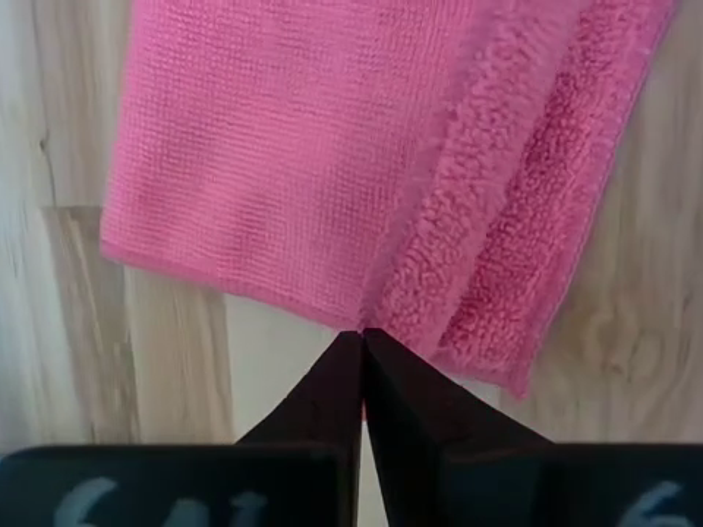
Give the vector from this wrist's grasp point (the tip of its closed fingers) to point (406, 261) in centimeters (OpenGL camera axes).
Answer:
(1.3, 2.1, -1.6)

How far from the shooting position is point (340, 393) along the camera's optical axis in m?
0.073

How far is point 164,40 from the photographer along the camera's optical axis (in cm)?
13.6

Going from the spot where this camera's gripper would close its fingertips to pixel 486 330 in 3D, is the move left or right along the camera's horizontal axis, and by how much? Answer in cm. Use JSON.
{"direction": "right", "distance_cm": 3.3}

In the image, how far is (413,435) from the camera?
0.219 feet

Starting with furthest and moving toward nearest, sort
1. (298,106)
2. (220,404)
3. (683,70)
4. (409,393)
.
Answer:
(220,404) → (298,106) → (683,70) → (409,393)

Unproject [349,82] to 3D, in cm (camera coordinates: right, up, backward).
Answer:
(-0.1, 4.9, -12.8)

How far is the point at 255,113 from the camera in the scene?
136 millimetres

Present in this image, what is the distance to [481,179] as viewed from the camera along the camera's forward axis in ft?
0.391

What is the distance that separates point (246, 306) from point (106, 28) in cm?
10.5

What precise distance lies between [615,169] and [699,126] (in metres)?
0.018

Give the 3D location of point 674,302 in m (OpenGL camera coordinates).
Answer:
(0.076, -0.009, -0.117)

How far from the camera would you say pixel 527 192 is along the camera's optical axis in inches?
4.72

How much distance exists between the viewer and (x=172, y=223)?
145 mm

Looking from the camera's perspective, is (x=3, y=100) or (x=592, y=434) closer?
(x=592, y=434)

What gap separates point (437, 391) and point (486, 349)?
0.055m

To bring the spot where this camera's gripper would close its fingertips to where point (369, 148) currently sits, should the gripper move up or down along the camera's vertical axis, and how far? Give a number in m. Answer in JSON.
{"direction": "up", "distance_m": 0.051}

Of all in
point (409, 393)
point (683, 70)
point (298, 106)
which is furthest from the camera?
point (298, 106)

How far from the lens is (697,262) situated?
0.114 m

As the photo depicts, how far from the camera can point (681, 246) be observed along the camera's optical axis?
0.114 meters

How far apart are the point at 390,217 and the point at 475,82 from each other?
39 millimetres

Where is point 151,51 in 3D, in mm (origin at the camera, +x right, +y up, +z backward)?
(-60, 63, -137)

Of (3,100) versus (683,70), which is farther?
(3,100)

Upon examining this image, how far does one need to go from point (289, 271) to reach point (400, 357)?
5.9cm

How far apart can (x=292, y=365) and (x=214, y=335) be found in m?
0.030

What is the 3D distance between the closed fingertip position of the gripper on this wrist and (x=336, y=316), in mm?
28

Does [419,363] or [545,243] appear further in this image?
[545,243]
